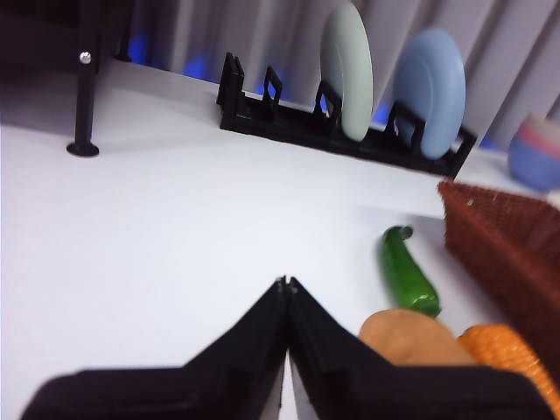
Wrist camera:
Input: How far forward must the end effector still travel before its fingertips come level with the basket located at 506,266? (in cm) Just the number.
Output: 19.8
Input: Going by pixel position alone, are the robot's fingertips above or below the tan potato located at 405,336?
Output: above
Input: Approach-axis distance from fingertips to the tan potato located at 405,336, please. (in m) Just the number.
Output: 0.064
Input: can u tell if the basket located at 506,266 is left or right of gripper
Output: right
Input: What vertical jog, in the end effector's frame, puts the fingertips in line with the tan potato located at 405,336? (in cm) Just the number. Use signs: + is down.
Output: 6.8
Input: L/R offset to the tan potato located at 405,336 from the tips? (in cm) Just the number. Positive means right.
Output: 6.5
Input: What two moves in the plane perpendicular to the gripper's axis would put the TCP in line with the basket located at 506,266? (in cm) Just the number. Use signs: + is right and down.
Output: [19.4, 9.8]
